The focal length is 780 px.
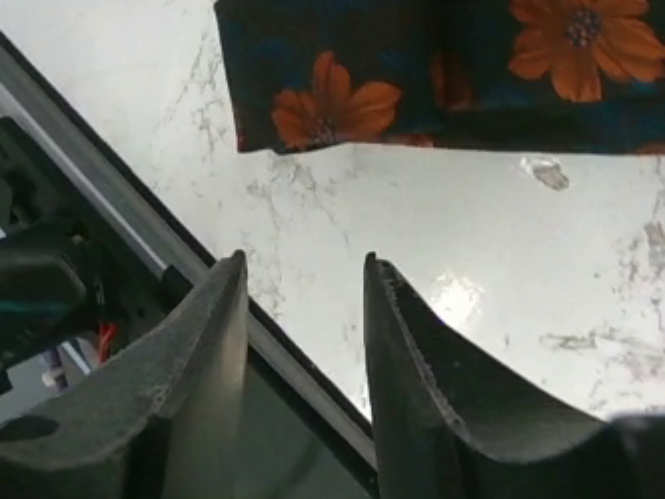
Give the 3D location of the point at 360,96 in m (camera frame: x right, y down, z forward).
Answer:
(0.007, -0.041, 0.206)

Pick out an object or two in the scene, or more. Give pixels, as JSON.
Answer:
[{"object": "tie", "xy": [578, 54]}]

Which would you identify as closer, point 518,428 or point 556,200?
point 518,428

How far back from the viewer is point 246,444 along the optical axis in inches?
15.16

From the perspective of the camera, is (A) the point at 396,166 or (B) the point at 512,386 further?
(A) the point at 396,166

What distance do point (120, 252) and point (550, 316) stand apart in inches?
9.01

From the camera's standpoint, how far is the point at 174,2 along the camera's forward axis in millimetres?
318

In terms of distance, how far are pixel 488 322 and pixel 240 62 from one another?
0.121 m

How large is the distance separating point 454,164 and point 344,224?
0.189 feet

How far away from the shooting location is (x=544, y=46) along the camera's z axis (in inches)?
8.22

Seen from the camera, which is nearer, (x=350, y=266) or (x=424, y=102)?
(x=424, y=102)

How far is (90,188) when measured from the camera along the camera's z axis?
40.8 centimetres

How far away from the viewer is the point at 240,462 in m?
0.392

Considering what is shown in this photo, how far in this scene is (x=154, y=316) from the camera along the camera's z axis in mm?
391

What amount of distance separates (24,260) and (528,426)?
12.0cm

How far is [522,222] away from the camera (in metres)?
0.249

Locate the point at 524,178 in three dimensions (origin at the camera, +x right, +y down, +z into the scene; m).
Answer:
(0.060, -0.022, 0.243)

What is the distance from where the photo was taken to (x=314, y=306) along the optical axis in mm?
326
